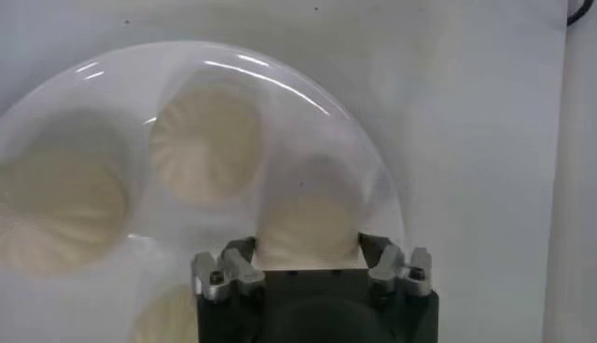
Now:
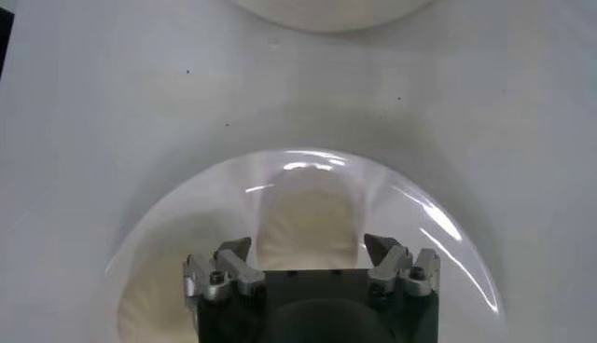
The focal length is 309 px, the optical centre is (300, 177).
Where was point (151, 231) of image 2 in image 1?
[26, 124]
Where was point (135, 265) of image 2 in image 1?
[7, 161]
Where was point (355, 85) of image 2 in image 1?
out of view
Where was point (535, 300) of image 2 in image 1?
[438, 208]
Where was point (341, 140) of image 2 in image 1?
[253, 43]
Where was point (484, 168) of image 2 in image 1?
[397, 80]
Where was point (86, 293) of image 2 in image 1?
out of view
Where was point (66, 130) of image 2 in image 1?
out of view
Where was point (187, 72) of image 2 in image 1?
out of view
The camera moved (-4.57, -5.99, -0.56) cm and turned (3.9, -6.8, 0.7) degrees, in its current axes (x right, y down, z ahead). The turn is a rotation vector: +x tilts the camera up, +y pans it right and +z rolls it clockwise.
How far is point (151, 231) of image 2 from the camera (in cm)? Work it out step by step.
In image 1: (26, 124)
Lens distortion: small
With the camera's turn undone = (26, 124) rotated by (-3.9, 6.8, -0.7) degrees = (87, 152)
Parallax in y = 152 - 231 = -79 px
Pixels from centre = 152 - 177 = -25 px
Depth = (focal length * move down - pixels from centre * move ahead) / parallax = (309 * (-5.99) - (-25) * (-0.56)) / (-79) = (-1850.91 - 14) / (-79) = -1864.91 / (-79) = 23.6 cm
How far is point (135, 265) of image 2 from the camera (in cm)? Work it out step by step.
In image 1: (7, 161)
Lens distortion: small
With the camera's turn undone = (7, 161) rotated by (-3.9, 6.8, -0.7) degrees = (70, 186)
Parallax in y = 186 - 265 = -79 px
Pixels from centre = 186 - 177 = 9 px
Depth = (focal length * move down - pixels from centre * move ahead) / parallax = (309 * (-5.99) - 9 * (-0.56)) / (-79) = (-1850.91 - (-5.04)) / (-79) = -1845.87 / (-79) = 23.4 cm
